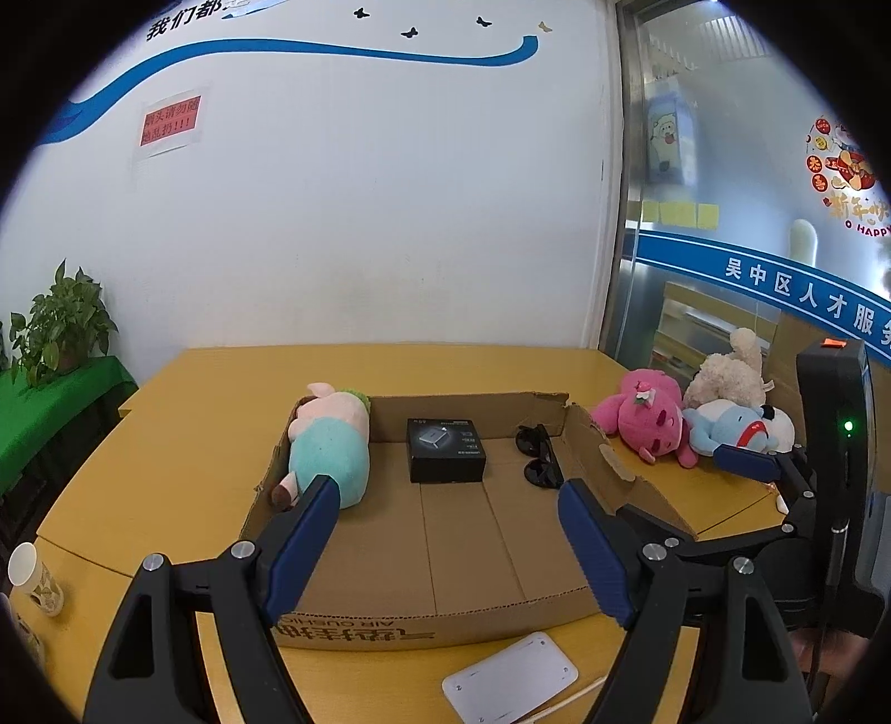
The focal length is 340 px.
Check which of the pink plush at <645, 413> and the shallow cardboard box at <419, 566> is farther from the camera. the pink plush
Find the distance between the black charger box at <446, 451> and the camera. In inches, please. 17.4 inches
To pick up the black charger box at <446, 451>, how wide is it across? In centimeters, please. 10.0 centimeters
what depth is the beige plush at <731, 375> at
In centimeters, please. 49.1 centimeters
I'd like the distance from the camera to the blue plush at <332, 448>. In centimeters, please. 34.7 centimeters
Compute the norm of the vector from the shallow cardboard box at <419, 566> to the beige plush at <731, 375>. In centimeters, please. 63.5 centimeters
